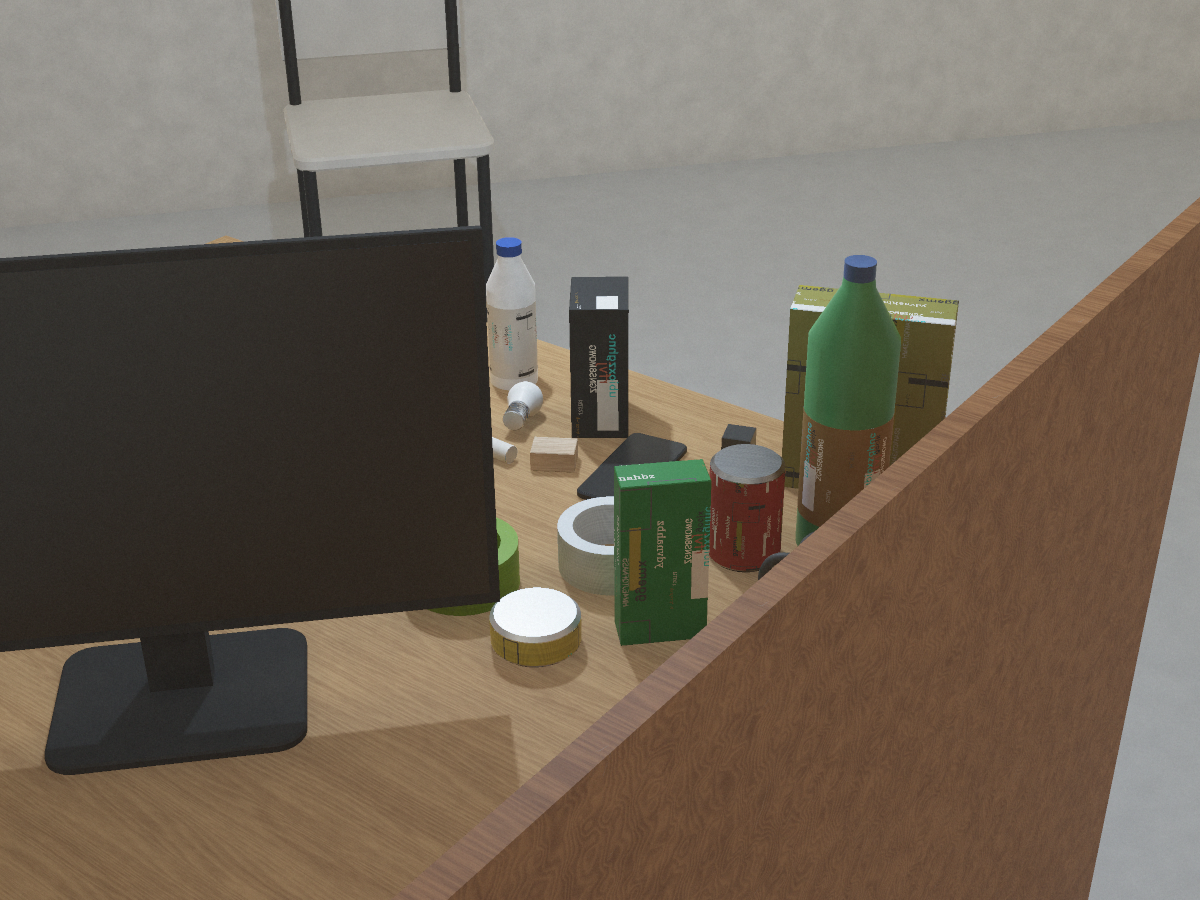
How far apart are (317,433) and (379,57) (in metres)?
3.198

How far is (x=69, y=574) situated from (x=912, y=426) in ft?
2.763

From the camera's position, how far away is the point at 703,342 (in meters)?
3.630

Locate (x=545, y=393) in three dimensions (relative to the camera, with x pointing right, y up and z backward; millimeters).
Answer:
(-66, 68, -1905)

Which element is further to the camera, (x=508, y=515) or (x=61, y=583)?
(x=508, y=515)

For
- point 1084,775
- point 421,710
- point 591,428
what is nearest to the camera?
point 421,710

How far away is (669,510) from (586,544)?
6.10 inches

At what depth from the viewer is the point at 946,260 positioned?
13.211ft

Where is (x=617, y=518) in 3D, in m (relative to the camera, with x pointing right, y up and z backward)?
(0.016, -0.062, -1.419)

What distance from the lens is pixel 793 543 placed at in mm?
1617

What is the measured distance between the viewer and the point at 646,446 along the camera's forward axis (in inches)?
69.90

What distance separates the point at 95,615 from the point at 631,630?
1.559ft

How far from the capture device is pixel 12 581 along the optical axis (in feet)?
4.302

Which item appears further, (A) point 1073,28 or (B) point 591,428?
(A) point 1073,28

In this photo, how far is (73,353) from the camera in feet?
4.002

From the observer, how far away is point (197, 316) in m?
1.221

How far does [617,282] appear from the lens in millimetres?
1789

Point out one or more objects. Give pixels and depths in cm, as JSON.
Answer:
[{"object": "block", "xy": [554, 454], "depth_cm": 173.3}, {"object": "bulb", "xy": [522, 404], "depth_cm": 181.4}]
